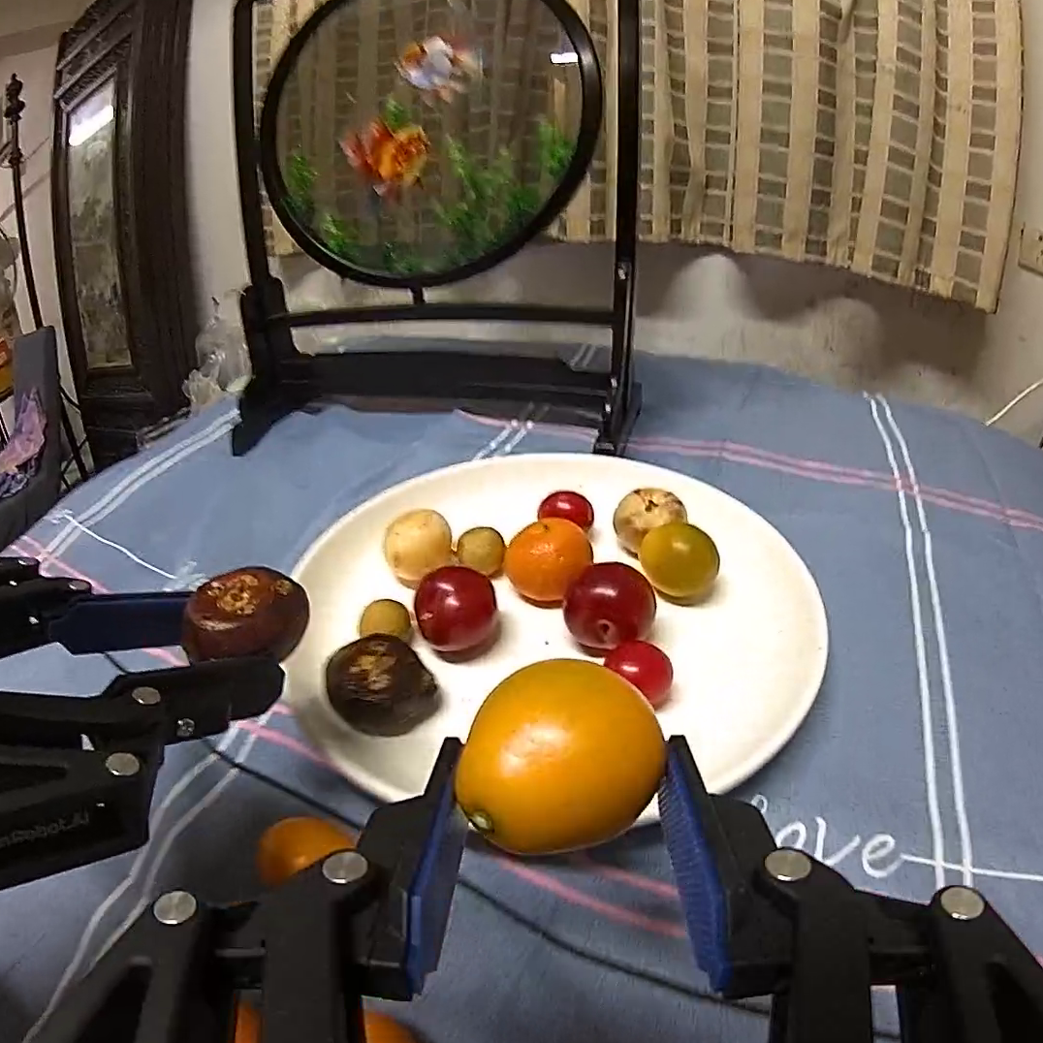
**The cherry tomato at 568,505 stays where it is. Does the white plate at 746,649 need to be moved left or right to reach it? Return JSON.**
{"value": "left"}

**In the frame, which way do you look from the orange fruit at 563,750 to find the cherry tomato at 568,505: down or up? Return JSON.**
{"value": "up"}

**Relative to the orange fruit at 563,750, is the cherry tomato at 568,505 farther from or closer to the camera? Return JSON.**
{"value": "farther"}

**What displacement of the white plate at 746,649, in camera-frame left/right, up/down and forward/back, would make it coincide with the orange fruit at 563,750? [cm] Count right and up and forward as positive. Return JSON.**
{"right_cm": -8.3, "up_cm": -0.4, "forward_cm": -16.4}

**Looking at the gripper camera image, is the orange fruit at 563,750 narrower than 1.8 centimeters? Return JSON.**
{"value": false}

